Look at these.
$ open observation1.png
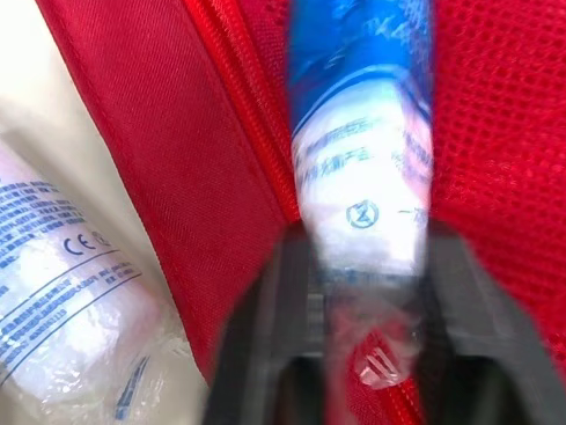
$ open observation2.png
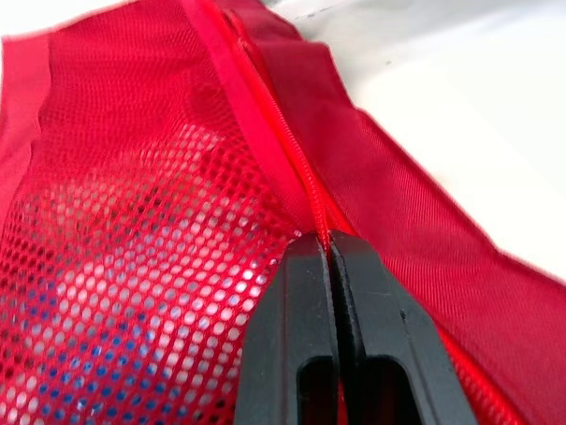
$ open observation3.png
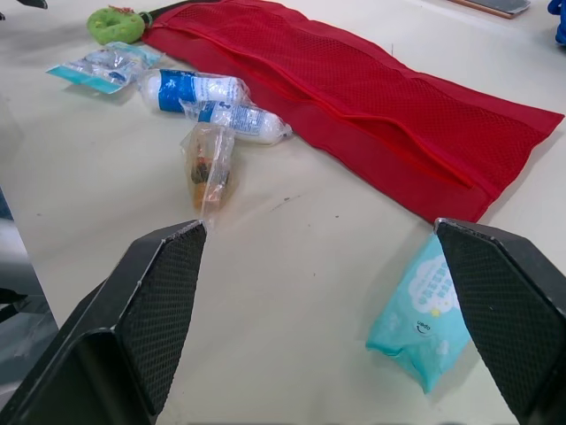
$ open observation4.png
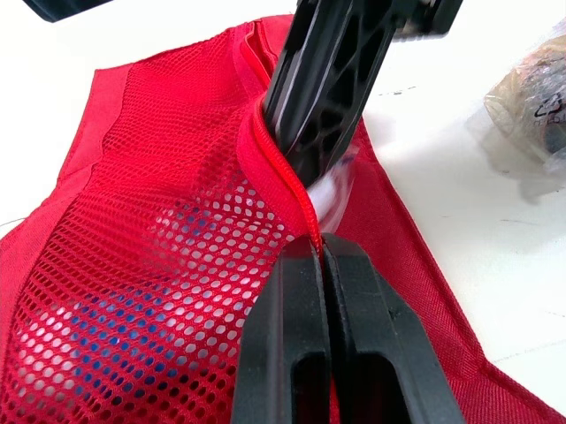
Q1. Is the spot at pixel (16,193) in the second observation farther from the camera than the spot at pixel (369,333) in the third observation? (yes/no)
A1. no

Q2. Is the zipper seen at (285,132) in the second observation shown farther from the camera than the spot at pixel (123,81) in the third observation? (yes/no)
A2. no

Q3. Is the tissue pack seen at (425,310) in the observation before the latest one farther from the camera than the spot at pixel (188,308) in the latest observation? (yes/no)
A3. yes

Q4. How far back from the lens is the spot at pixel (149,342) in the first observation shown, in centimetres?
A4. 10.4cm

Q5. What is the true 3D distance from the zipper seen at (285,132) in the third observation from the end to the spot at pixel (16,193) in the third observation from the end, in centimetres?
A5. 10.8cm

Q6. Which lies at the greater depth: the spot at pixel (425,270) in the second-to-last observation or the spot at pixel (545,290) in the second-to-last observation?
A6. the spot at pixel (425,270) in the second-to-last observation

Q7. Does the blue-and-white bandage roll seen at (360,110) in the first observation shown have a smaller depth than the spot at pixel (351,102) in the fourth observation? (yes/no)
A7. yes

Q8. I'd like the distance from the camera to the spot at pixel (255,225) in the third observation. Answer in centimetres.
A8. 23.0cm

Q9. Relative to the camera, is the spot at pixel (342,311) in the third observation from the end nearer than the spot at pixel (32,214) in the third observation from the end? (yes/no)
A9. yes

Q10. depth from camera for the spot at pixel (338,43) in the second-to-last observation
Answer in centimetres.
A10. 38.2cm

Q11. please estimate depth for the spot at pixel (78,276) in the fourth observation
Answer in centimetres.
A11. 12.8cm

